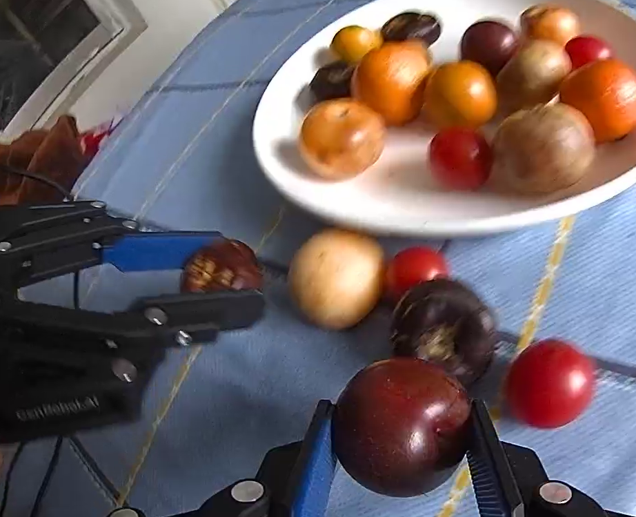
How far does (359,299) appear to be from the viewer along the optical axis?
17.7 cm

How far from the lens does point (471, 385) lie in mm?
148

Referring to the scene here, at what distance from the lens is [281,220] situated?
25.2 centimetres

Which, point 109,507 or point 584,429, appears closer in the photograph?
point 584,429

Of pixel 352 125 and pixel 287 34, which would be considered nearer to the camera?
pixel 352 125

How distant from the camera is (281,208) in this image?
258mm

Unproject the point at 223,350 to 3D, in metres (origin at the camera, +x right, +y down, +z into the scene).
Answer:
(-0.052, 0.048, 0.219)

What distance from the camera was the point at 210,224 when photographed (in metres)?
0.283

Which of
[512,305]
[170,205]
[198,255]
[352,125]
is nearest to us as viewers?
[512,305]

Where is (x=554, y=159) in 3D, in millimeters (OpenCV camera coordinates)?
(90, -41, 144)

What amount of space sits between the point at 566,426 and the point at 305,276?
0.123 m

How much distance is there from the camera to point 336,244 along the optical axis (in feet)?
0.602

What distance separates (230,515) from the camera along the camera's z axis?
0.224 feet

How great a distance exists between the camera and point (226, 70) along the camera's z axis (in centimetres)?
42.7

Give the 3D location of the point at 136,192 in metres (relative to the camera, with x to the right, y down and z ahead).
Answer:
(-0.168, -0.063, 0.364)

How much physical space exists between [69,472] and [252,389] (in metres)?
0.168

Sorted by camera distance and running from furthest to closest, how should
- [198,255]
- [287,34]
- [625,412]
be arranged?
[287,34]
[198,255]
[625,412]

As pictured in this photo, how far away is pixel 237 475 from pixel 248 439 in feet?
0.060

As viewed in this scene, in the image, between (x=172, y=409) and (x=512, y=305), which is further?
(x=172, y=409)

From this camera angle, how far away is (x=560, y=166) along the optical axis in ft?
0.476

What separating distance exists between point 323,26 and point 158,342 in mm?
381

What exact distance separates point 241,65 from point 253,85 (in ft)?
0.212

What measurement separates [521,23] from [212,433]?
30.0 cm
